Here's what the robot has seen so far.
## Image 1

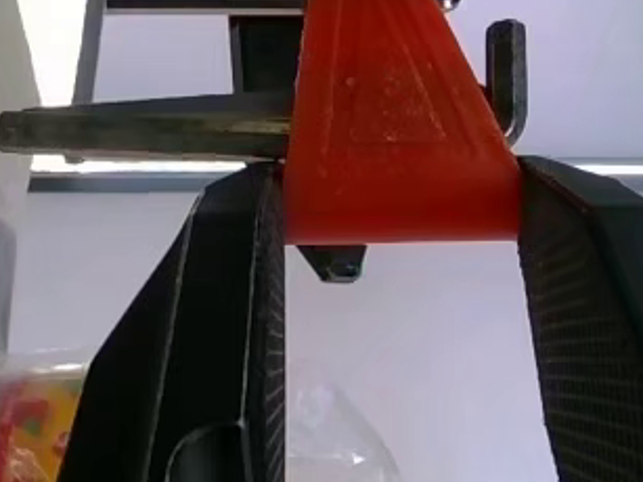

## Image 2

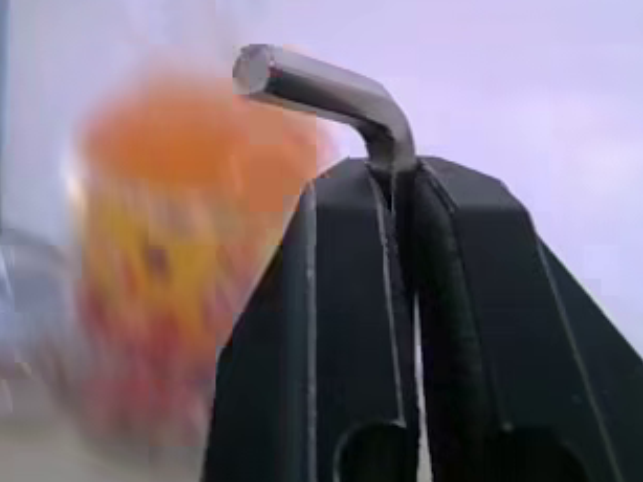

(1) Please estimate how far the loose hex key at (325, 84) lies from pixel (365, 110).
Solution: 0.6 centimetres.
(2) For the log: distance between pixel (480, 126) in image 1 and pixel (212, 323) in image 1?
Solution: 5.2 centimetres.
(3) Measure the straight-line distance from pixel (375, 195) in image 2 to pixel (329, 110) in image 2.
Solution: 1.3 centimetres.
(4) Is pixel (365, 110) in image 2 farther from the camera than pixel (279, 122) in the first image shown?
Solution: No.
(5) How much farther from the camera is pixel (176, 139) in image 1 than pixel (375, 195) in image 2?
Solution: 3.8 centimetres.
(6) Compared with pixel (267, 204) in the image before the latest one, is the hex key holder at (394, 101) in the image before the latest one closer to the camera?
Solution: No.
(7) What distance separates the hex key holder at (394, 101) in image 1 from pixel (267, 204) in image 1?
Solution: 3.0 centimetres.
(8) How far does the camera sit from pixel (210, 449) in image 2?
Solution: 6.3 centimetres.
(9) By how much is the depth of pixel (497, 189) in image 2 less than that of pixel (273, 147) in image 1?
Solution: 3.3 centimetres.
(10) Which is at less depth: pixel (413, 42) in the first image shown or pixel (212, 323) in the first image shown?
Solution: Pixel (212, 323) in the first image shown.
